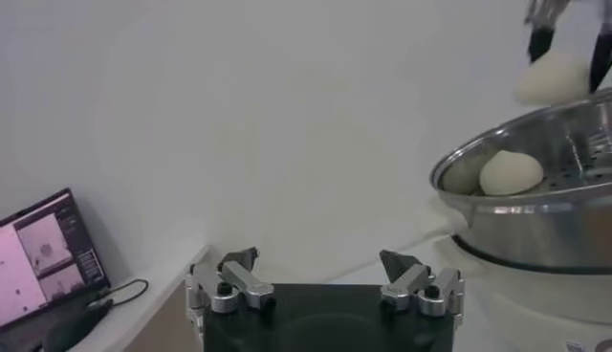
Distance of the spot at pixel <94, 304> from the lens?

56.9 centimeters

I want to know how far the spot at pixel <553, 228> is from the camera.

24.9 centimeters

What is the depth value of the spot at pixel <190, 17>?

66.8 centimeters

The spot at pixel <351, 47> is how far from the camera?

64.9 centimeters

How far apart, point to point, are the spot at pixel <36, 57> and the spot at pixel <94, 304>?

56.9 centimeters

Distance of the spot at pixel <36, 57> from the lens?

70.8 centimeters

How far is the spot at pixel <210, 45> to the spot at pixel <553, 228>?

67.1 centimeters

